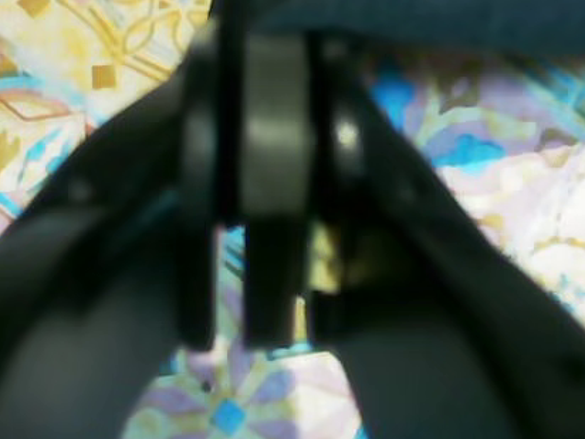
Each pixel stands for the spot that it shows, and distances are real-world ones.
From the spot at pixel 162,401 to the spot at pixel 31,7 it is 12.7 centimeters.
From the spot at pixel 198,426 to the spot at pixel 36,264 it is 16.9 centimeters.
From the spot at pixel 476,318 to the spot at pixel 497,151 it is 17.7 centimeters.
The distance between the lens and the spot at pixel 31,7 is 23.5 centimeters.
